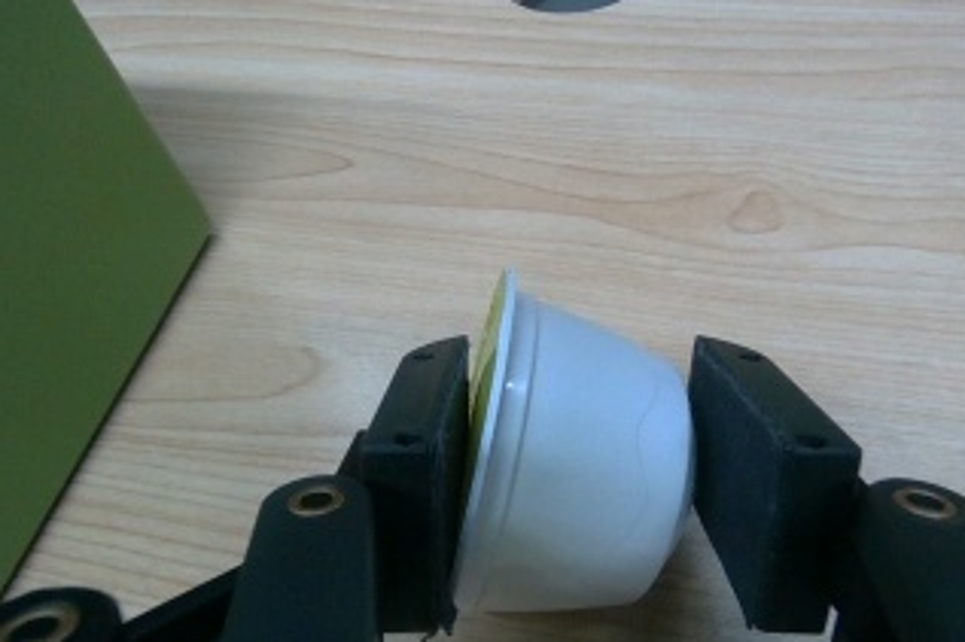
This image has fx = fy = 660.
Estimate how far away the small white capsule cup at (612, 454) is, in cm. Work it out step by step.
Actual size ≈ 2.8 cm
Edges: (472, 441), (693, 463)
Apparent size = sqrt((693 - 472)^2 + (463 - 441)^2) = 222 px
Depth = focal length * actual size / apparent size = 660 * 2.8 / 222 = 8.3 cm
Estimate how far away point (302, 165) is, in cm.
18.0
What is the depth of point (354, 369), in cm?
14.1
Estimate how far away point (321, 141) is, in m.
0.185
